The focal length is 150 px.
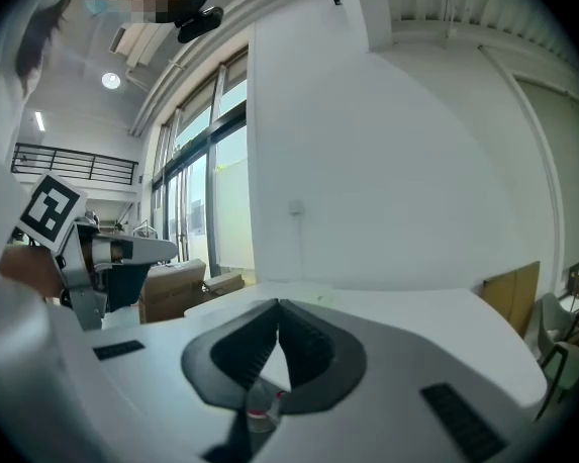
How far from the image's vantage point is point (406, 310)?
46.4 centimetres

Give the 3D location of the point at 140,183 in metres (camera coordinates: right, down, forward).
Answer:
(-3.673, -1.150, 2.698)

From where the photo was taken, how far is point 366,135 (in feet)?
2.506

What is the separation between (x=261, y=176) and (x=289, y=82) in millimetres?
890

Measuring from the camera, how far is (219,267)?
181.3cm

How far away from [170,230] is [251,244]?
1.990 metres

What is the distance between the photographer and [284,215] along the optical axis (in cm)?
101.6

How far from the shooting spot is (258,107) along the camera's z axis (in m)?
1.107

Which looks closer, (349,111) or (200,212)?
(349,111)

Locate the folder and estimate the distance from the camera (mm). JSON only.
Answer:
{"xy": [303, 289], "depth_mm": 686}

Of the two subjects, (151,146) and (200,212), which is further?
(151,146)

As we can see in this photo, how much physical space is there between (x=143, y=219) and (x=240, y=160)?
10.024 feet

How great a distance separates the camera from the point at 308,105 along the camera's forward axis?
0.908 m

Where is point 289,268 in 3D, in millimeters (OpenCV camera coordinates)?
(1, 247, 1005)

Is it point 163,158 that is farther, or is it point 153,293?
point 163,158

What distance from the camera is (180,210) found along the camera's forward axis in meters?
2.164

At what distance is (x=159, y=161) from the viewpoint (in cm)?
287.1

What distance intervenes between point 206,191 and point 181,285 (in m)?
1.338
